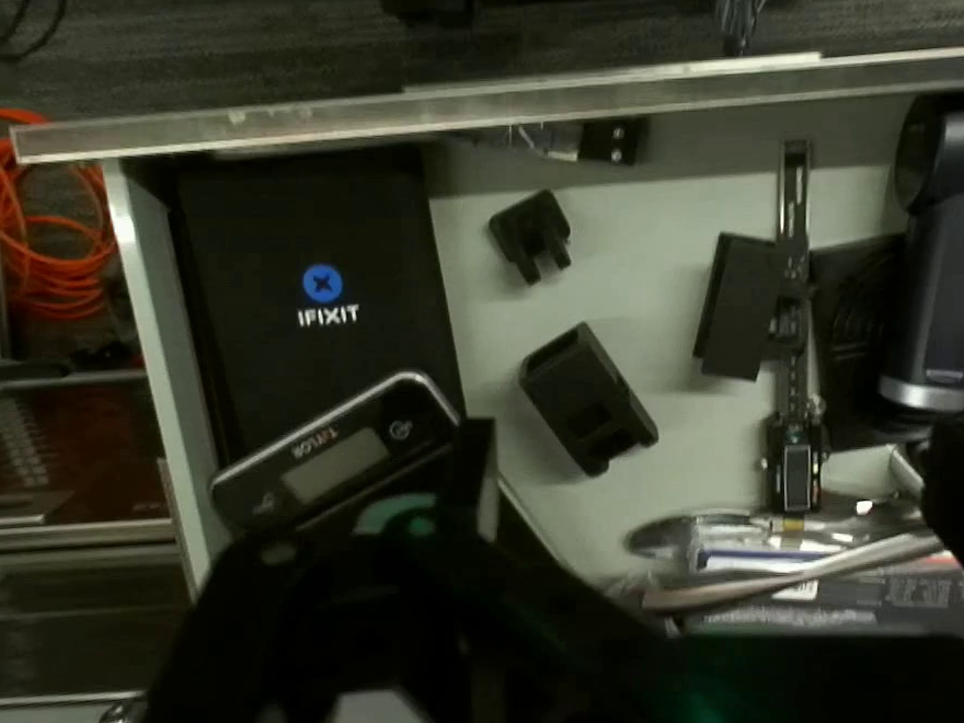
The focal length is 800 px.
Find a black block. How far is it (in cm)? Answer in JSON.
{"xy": [585, 401], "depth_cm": 44.3}
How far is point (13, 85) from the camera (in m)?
1.250
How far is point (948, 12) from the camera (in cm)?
119.2
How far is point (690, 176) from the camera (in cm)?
45.3
